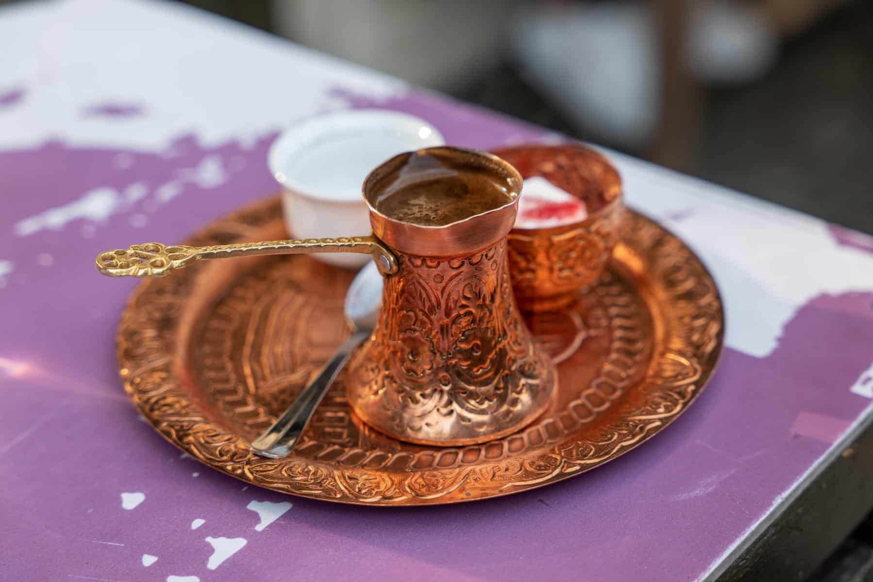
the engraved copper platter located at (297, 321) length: 20.9 cm
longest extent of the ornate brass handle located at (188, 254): 8.8 cm
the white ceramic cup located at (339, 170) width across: 6.3 cm
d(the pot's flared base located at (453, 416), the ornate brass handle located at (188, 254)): 10.1 cm
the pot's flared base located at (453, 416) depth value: 43.4 cm
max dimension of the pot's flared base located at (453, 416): 6.3 cm
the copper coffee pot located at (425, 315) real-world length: 15.1 cm
